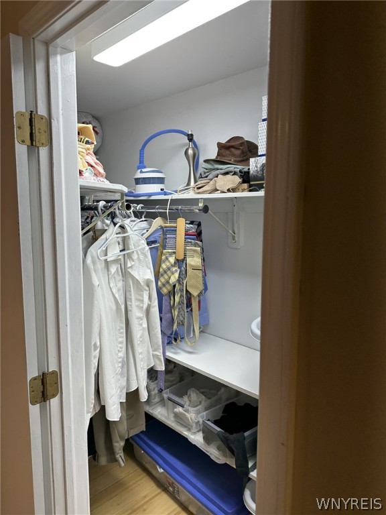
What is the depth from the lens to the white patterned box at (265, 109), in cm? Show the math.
Edges: (264, 95), (264, 121)
Real span parallel to the image plane: about 11.5 cm
Span in pixels = 121 - 95 = 26 px
Focal length: about 330 px
Distance from the camera = focal length * real span / span in pixels = 330 * 11.5 / 26 = 146.0 cm
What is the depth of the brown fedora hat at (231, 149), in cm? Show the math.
Edges: (204, 162), (257, 145)
Real span parallel to the image plane: about 28.9 cm
Span in pixels = sqrt((257 - 204)^2 + (162 - 145)^2) = 56 px
Distance from the camera = focal length * real span / span in pixels = 330 * 28.9 / 56 = 170.3 cm
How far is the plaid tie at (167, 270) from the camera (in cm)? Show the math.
Edges: (171, 250), (164, 295)
Real span parallel to the image plane: about 25.3 cm
Span in pixels = sqrt((171 - 164)^2 + (295 - 250)^2) = 46 px
Distance from the camera = focal length * real span / span in pixels = 330 * 25.3 / 46 = 181.5 cm
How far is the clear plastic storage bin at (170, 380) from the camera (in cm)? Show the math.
Edges: (147, 403), (189, 369)
Real span parallel to the image plane: about 33.7 cm
Span in pixels = sqrt((189 - 147)^2 + (403 - 369)^2) = 54 px
Distance from the camera = focal length * real span / span in pixels = 330 * 33.7 / 54 = 205.9 cm
